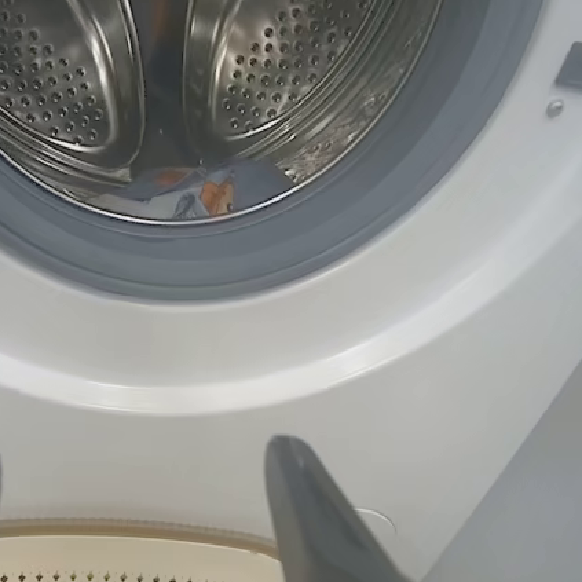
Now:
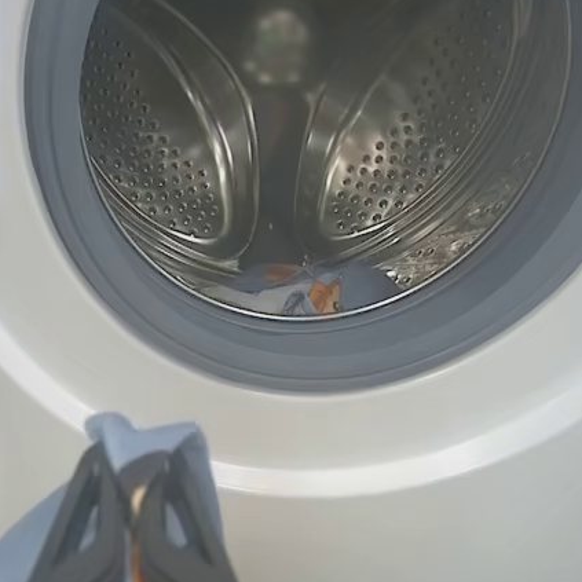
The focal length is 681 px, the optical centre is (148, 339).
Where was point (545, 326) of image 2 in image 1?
[440, 210]
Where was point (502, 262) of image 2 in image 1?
[394, 142]
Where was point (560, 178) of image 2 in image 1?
[450, 43]
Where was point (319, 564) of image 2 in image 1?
[227, 479]
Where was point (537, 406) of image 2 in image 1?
[436, 296]
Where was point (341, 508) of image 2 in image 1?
[244, 420]
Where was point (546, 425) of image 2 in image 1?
[446, 315]
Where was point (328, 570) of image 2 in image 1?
[236, 484]
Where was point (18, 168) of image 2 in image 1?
out of view
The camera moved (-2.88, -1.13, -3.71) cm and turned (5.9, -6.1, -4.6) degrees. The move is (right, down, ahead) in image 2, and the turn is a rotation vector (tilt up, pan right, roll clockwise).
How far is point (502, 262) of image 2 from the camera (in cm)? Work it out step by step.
Same point in image 1: (394, 142)
Lens distortion: small
Without the rotation = (394, 142) rotated by (-5.9, 6.1, 4.6) degrees = (486, 232)
Disparity in y = 232 − 262 = -30 px
Pixels from centre = 232 − 339 = -107 px
Depth = (focal length × move down − pixels from centre × move ahead) ÷ disparity = (681 × (-1.13) − (-107) × (-3.71)) ÷ (-30) = (-769.53 − 396.97) ÷ (-30) = -1166.5 ÷ (-30) = 38.9 cm
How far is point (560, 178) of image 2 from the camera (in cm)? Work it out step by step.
Same point in image 1: (450, 43)
Lens distortion: too large to triangulate
Depth ≈ 36.1 cm
